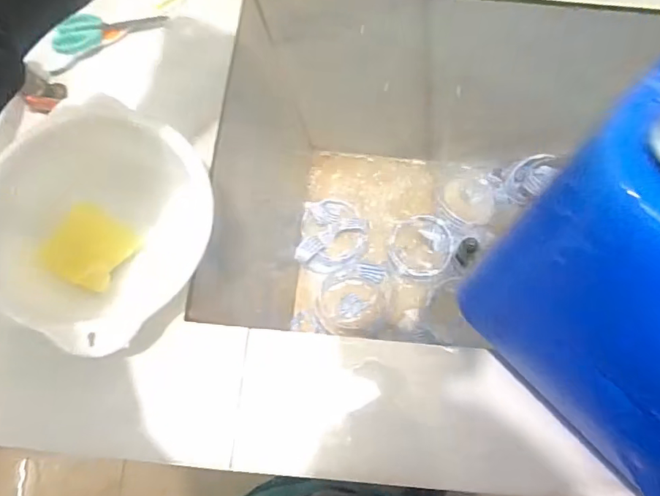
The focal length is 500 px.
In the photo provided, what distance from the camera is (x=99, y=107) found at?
49.0 centimetres

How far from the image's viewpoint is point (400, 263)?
90.0 centimetres

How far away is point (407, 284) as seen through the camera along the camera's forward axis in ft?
2.921

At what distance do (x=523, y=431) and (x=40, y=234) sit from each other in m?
0.483

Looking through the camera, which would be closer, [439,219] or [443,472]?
[443,472]

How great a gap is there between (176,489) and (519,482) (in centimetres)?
105.2

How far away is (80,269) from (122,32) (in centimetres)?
27.8

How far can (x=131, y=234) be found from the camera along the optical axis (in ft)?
1.719

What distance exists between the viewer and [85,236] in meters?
0.501

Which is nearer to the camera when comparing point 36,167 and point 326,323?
point 36,167

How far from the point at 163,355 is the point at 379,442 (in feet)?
0.725

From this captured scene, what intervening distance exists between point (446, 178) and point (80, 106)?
638 mm

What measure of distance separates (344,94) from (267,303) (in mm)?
420

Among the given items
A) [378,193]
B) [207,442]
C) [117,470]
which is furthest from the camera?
[117,470]

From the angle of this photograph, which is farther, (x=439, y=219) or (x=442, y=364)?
(x=439, y=219)

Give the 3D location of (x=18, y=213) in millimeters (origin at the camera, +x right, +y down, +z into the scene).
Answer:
(-276, -30, 462)

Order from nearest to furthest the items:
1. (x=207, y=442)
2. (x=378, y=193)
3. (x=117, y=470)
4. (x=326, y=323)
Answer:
(x=207, y=442) < (x=326, y=323) < (x=378, y=193) < (x=117, y=470)

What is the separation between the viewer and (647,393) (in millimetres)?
307

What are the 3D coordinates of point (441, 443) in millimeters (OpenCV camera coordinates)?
(108, 189, 471)

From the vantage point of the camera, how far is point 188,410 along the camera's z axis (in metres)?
0.467

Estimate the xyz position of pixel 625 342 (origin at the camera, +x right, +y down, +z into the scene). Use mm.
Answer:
(186, 60, 301)

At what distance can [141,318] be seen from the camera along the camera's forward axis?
41.5cm

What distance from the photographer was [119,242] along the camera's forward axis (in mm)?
517
